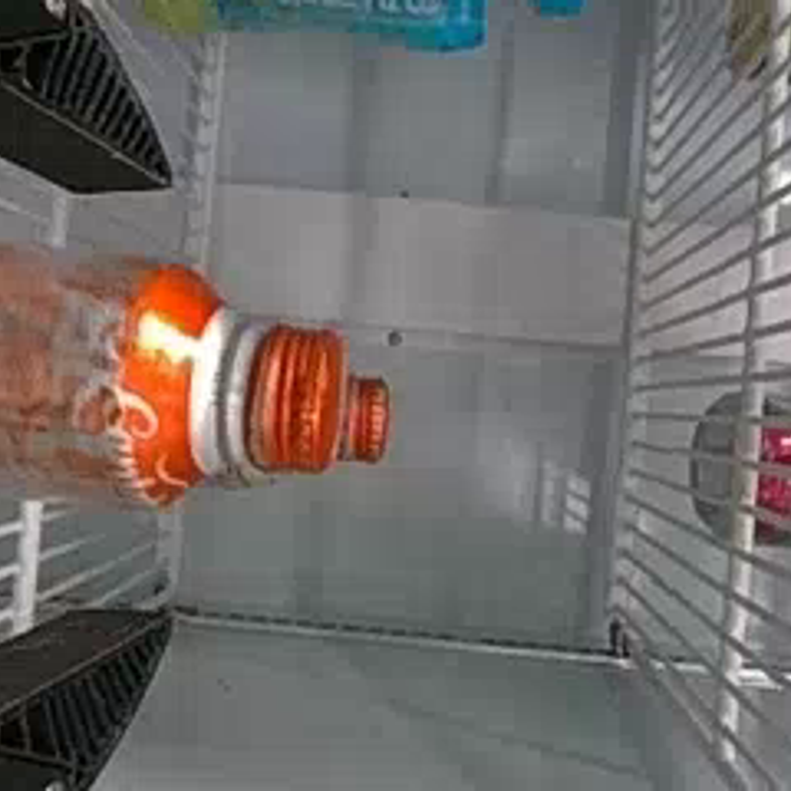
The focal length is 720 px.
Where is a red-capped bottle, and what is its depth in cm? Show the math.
Pixel: (51, 374)
Opposite edges: (97, 500), (119, 257)
Apparent size = √((119 − 97)² + (500 − 257)²) = 244 px
True size ≈ 5.9 cm
Distance from the camera = focal length × true size ÷ apparent size = 720 × 5.9 ÷ 244 = 17.4 cm
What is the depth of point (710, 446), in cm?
32.7
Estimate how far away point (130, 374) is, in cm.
16.0
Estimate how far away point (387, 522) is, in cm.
46.9
